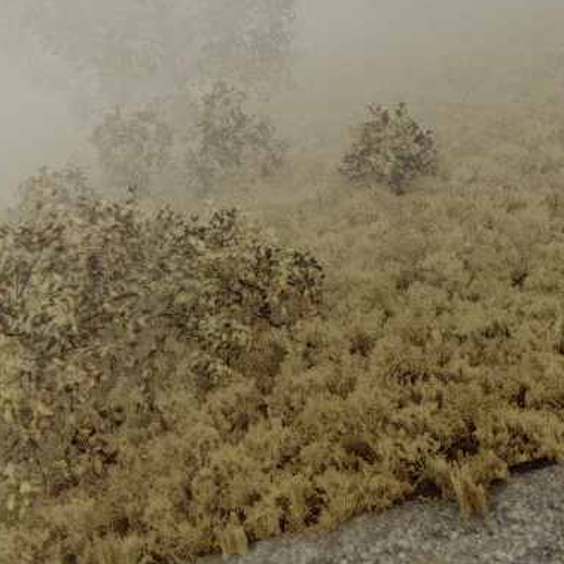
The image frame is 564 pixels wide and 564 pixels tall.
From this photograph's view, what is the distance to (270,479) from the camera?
5496 mm

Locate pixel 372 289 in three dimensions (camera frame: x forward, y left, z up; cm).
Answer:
(785, -148, -11)

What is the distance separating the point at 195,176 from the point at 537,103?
34.1 ft

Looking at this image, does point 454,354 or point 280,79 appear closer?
point 454,354

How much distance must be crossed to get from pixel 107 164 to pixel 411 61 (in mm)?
16284

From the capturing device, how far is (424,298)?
23.9ft

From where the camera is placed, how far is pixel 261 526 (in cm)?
503

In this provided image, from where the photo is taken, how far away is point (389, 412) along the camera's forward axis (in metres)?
5.72

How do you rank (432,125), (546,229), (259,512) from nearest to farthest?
(259,512) → (546,229) → (432,125)

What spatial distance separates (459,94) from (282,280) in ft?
42.2

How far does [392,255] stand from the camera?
8.83 m

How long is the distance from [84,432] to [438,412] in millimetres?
4224

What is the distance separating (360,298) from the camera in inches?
309

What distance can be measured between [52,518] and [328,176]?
9.65 metres

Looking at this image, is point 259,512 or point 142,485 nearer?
point 259,512

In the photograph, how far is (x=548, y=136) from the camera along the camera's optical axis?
1229 centimetres

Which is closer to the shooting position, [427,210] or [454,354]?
[454,354]

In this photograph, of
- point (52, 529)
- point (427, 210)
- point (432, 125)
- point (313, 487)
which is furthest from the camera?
point (432, 125)

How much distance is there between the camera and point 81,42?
2081cm

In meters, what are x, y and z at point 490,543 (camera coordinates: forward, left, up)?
(4.15, -1.76, -2.21)

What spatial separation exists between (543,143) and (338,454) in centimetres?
997

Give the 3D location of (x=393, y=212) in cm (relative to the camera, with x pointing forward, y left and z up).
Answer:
(1056, -246, 156)
